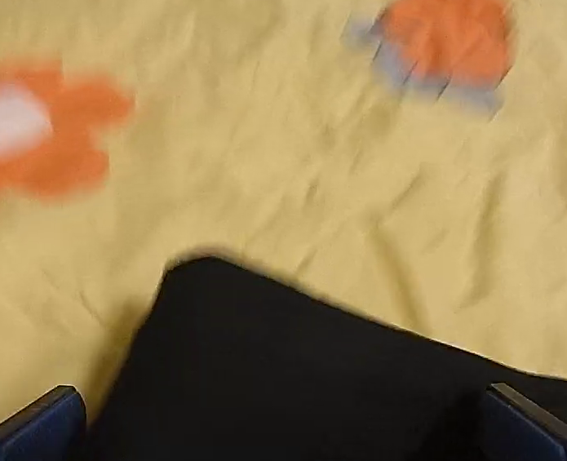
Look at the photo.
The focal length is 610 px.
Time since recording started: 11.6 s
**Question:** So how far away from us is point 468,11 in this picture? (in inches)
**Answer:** Measured from the camera, point 468,11 is 15.8 inches away.

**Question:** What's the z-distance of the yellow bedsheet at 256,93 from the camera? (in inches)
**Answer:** The estimated depth of the yellow bedsheet at 256,93 from the camera is 10.8 inches.

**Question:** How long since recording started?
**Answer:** It has been 11.6 s since recording started.

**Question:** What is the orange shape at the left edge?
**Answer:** a flower print

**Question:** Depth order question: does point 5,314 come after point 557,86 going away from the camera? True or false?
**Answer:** False

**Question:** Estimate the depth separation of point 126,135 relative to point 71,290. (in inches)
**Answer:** The difference in camera distance, point 126,135 minus point 71,290, is 2.0 inches.

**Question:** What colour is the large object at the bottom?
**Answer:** The large object at the bottom is black.

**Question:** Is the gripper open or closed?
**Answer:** Open

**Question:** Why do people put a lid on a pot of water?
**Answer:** A lid keeps the heat in, so the water boils sooner.

